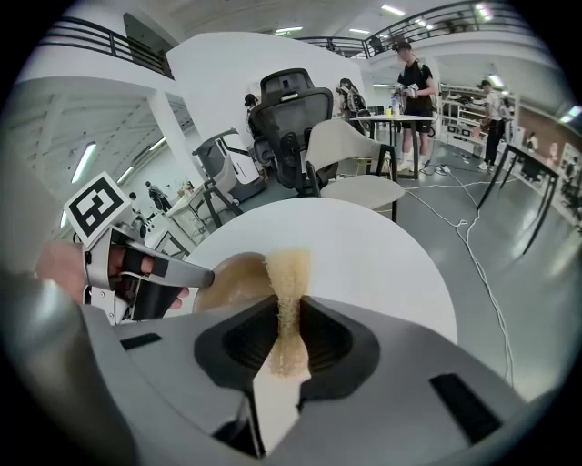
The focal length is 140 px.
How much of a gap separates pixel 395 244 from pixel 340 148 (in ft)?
2.712

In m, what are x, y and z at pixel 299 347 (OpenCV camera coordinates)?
(0.007, 0.104, 0.100)

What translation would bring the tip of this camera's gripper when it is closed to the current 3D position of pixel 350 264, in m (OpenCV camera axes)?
(0.087, -0.007, 0.069)

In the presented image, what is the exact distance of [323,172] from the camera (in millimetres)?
937

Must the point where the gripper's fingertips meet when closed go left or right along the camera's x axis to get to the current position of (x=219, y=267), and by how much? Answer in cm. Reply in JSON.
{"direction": "left", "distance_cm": 9.1}

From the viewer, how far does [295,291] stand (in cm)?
9.9

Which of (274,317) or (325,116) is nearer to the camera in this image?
(274,317)

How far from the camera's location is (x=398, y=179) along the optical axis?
1389 millimetres

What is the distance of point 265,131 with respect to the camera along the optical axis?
0.773 meters

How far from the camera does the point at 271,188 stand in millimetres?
2073

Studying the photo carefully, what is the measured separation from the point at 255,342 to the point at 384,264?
17.1 centimetres

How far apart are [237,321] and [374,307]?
0.143 m

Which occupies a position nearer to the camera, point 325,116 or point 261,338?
point 261,338

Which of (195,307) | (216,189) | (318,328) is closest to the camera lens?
(318,328)

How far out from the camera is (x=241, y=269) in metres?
0.170

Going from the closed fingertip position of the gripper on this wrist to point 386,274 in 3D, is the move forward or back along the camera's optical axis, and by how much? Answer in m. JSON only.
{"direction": "forward", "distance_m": 0.042}

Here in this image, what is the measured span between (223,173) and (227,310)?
1301 millimetres

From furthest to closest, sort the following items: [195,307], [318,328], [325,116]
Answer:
[325,116]
[195,307]
[318,328]

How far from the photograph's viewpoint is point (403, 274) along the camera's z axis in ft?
0.458

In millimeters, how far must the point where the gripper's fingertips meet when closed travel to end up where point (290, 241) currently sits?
136

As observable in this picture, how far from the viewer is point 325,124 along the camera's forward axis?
71.0 cm

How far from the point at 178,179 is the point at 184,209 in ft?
11.176

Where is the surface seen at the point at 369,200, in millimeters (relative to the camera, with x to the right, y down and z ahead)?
(366, -141, 589)

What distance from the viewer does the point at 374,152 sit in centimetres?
69.5

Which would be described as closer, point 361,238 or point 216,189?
point 361,238

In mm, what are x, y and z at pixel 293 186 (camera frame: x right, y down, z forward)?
(9, -345, 1035)

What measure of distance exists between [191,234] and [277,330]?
2.402m
